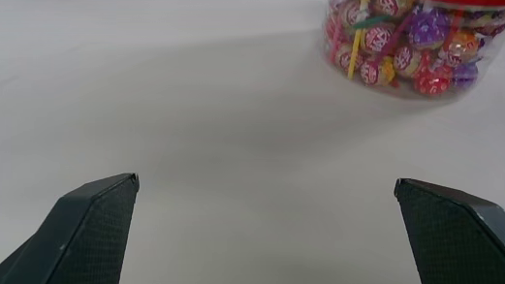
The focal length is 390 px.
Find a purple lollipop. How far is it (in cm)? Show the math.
Pixel: (428, 28)
Endpoints: (429, 11), (429, 48)
Apparent span = 48 - 11 = 37 px
True span ≈ 2.3 cm
Depth = focal length × true span / apparent span = 390 × 2.3 / 37 = 24.2 cm
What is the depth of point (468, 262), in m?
0.071
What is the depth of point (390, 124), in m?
0.243
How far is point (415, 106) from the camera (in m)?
0.257
